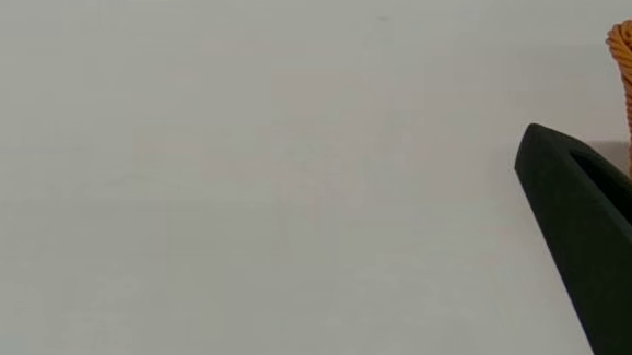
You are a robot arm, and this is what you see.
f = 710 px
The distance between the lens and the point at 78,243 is 379mm.
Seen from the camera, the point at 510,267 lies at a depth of 408mm.
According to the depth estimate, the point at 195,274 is 374mm from the camera.
